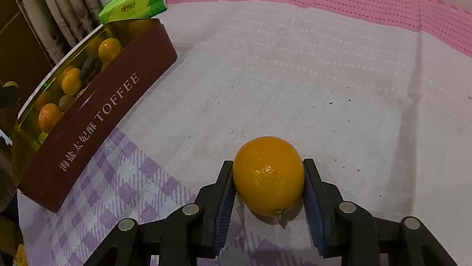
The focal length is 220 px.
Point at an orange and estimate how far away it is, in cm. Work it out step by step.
Pixel: (268, 167)
Edges: (240, 194), (299, 155)
Size in pixels = √((299 − 240)² + (194 − 155)²) = 71 px
Actual size ≈ 3.4 cm
Distance = focal length × actual size ÷ size in pixels = 220 × 3.4 ÷ 71 = 10.5 cm
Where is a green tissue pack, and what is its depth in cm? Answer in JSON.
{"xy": [142, 1], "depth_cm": 32.9}
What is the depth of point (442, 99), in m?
0.138
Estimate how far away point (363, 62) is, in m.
0.180
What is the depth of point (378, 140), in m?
0.130
